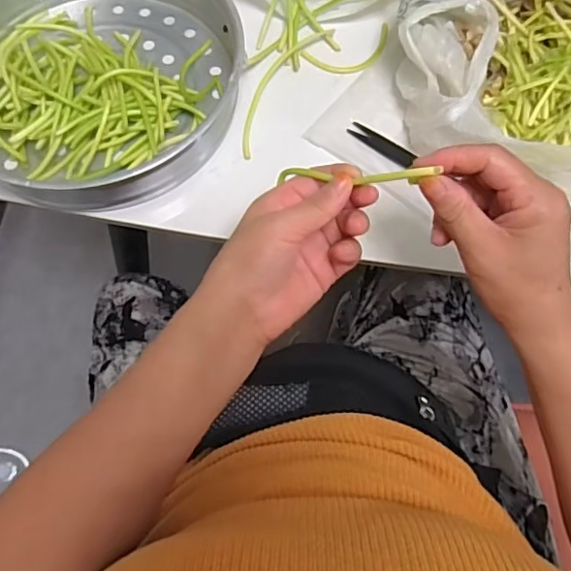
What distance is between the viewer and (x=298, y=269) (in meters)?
0.352

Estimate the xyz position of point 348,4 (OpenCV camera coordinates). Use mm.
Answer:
(64, -284, 528)

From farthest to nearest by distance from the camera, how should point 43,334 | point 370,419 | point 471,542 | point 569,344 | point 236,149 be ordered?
point 43,334 → point 236,149 → point 370,419 → point 569,344 → point 471,542

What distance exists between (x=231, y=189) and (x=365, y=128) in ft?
0.448

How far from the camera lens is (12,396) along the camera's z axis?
1160 mm

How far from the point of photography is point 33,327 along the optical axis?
1.200 metres

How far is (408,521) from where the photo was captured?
292mm

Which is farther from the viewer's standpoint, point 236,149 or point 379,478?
point 236,149

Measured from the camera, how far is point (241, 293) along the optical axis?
1.042ft

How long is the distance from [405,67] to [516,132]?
4.53 inches

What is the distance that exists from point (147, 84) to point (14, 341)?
2.903ft

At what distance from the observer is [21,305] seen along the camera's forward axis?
1212 millimetres

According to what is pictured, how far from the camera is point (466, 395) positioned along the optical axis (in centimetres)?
56.7

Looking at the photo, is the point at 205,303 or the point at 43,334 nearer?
the point at 205,303

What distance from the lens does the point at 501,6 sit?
1.633ft

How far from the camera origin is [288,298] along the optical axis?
0.339 meters

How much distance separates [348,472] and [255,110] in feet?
1.050

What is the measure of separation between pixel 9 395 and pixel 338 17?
100.0 cm

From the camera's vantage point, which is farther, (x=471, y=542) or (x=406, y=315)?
(x=406, y=315)

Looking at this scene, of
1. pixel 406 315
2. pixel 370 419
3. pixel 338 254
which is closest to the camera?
pixel 338 254

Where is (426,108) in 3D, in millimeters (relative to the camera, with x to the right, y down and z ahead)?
(119, -152, 454)

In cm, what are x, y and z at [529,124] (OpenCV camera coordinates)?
(21.2, -14.1, 46.6)

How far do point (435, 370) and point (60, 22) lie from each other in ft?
1.689
